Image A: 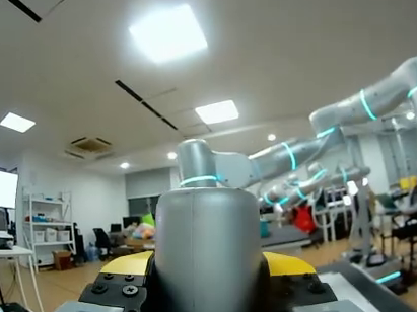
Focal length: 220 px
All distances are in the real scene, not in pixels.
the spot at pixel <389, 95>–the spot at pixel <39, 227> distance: 5.20 m
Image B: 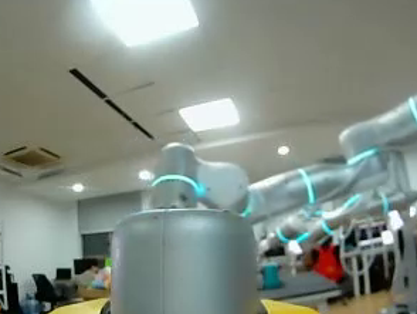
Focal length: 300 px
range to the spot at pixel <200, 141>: 4.21 m
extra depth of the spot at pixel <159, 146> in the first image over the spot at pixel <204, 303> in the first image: 4.51 m
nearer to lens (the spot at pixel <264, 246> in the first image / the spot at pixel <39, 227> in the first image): the spot at pixel <264, 246> in the first image
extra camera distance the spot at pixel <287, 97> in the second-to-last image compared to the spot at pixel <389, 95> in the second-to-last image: 2.77 m
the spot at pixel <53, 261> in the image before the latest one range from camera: 3.18 m
